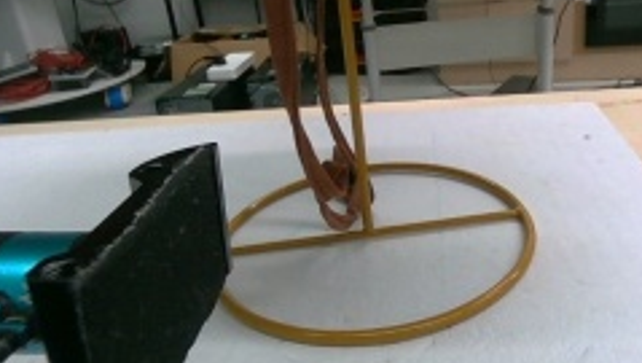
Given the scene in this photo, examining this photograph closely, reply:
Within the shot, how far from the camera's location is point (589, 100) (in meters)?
0.49

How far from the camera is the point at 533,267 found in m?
0.27

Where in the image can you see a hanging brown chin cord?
(310, 157)

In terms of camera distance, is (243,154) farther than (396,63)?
No

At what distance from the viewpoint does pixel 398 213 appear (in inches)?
13.18

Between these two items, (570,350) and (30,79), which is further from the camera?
(30,79)

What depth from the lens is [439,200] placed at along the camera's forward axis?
1.128 feet

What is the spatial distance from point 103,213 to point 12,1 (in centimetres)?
289.2

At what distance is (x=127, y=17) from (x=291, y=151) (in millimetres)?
3367

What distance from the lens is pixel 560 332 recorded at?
0.747ft

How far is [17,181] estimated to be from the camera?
1.499ft

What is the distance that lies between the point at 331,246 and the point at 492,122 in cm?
20.5

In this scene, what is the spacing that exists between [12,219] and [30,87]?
2867mm

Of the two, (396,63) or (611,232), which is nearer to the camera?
(611,232)

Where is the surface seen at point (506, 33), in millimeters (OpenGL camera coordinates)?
(641, 511, -1929)

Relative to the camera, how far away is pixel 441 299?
25.8 cm

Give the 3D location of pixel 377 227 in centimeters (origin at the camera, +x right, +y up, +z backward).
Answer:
(3.2, -2.5, -32.5)

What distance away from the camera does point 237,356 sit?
247 mm
